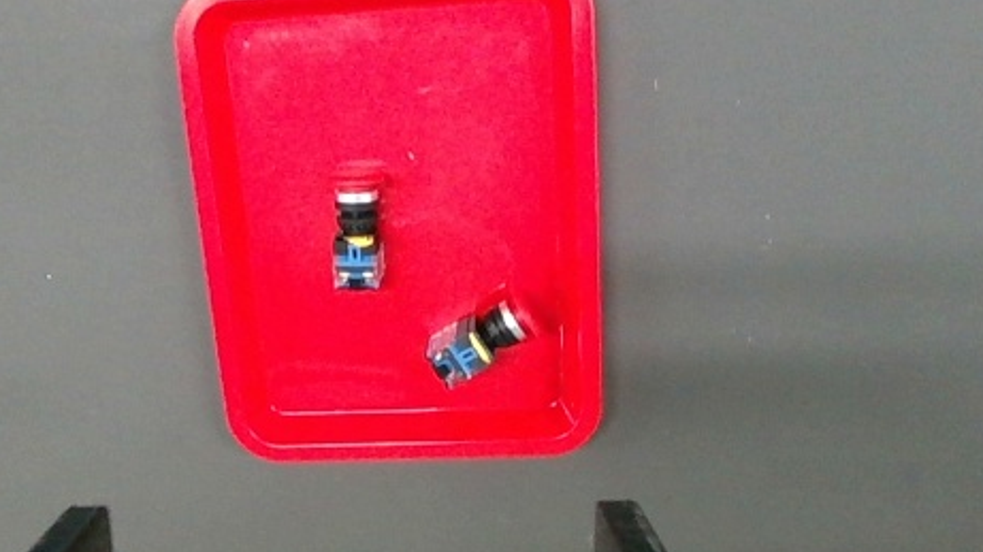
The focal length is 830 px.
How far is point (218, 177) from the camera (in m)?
0.561
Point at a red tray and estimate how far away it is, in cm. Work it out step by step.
Position in the image: (438, 71)
Edges: (202, 230), (595, 200)
Apparent span = sqrt((595 - 202)^2 + (230 - 200)^2) = 394 px
Actual span: about 26.6 cm
Distance = focal length * actual span / apparent span = 830 * 26.6 / 394 = 56.0 cm
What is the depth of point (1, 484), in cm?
65.9
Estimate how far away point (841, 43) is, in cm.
51.9
